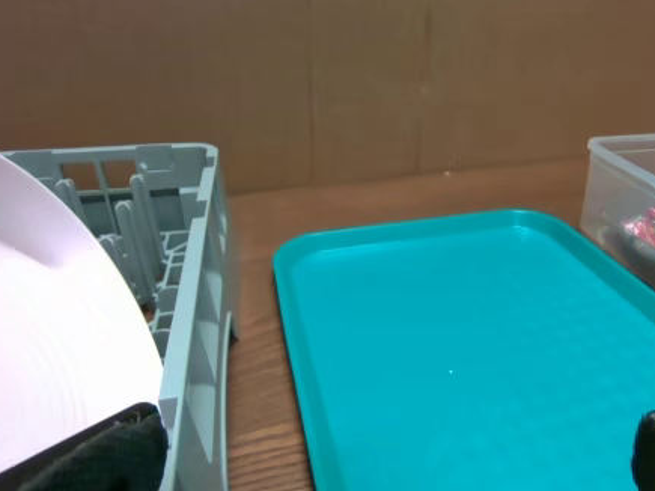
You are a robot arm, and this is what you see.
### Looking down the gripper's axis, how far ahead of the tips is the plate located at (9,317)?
3.5 in.

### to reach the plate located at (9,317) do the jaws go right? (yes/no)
No.

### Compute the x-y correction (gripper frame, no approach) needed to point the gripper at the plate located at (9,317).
Left by 6.1 in, down by 1.3 in.

